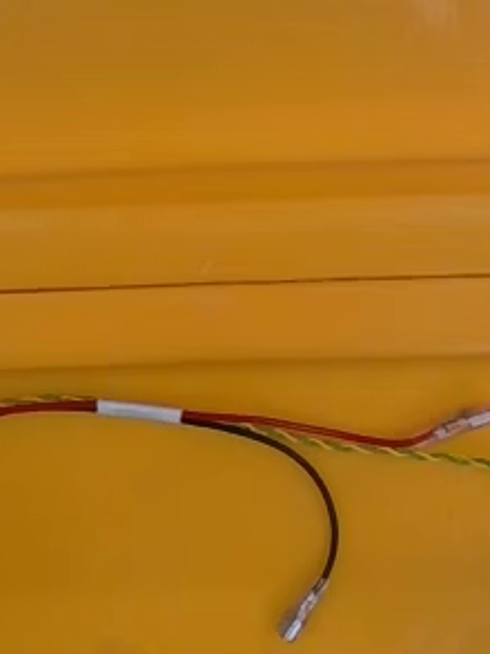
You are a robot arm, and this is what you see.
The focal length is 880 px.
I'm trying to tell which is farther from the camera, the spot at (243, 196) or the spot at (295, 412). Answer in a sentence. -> The spot at (295, 412) is more distant.
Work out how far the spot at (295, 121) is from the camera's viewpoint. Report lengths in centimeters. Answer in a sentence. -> That's 23.2 centimetres.
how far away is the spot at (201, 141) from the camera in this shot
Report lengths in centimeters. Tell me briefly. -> Approximately 23.0 centimetres.
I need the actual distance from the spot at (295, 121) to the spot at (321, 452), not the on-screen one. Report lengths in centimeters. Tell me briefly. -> Approximately 8.7 centimetres.
